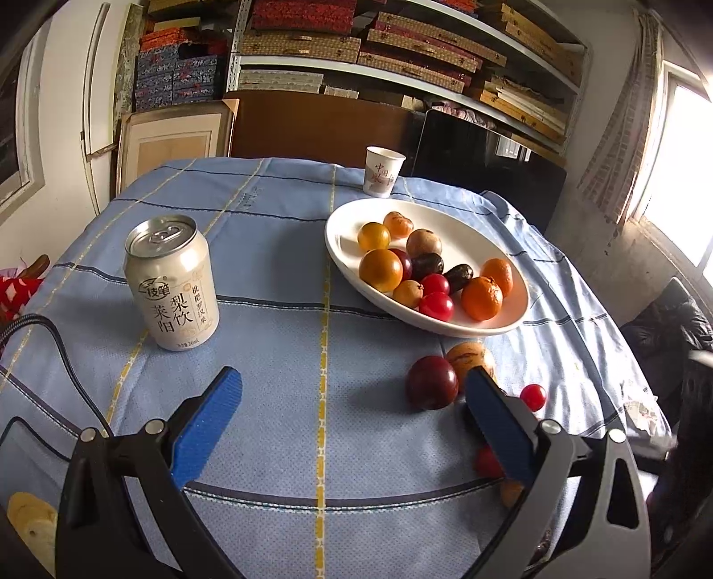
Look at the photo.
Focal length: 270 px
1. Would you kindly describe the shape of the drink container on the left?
It is a cylinder that narrows slightly at the top.
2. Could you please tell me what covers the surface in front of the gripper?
It is covered with a blue cloth that has yellow and dark stripes.
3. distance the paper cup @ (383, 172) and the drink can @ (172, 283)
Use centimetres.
40.5cm.
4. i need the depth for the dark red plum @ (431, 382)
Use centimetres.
17.3cm.
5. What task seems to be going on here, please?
The gripper seems to be sorting or moving fruits and vegetables, perhaps between the table and the dish.
